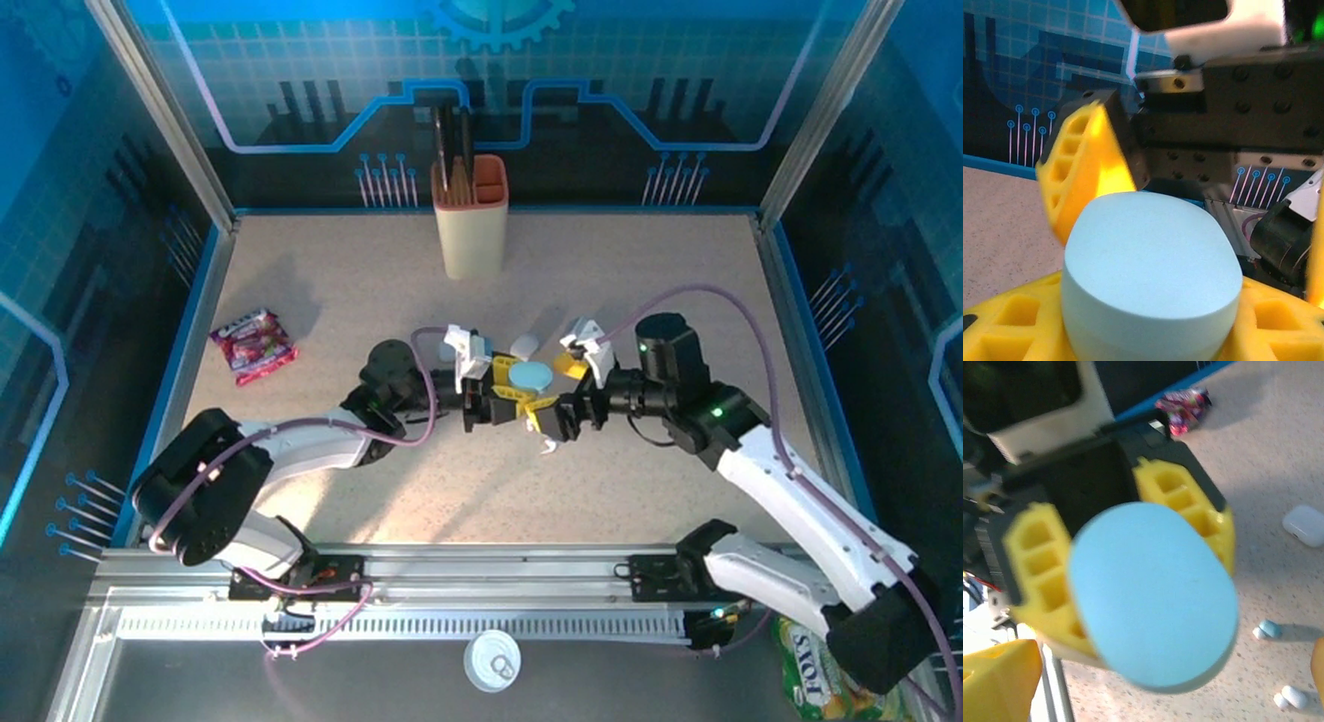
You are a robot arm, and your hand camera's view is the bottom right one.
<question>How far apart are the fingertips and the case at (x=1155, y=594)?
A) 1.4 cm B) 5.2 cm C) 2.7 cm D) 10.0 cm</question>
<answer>C) 2.7 cm</answer>
